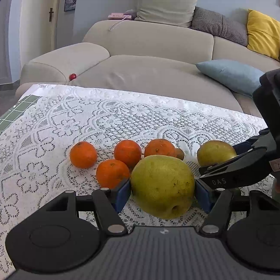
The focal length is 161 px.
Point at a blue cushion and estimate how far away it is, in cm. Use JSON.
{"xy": [230, 74], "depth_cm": 64.7}
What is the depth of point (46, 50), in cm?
175.3
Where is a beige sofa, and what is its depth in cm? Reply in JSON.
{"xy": [152, 71], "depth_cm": 64.7}
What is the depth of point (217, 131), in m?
0.384
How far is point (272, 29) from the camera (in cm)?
88.1
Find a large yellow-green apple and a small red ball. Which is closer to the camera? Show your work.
Large yellow-green apple: pixel (163, 186), depth ~ 12.0 cm
Small red ball: pixel (72, 76), depth ~ 57.0 cm
Compare the depths: 12.0 < 57.0
Closer: large yellow-green apple
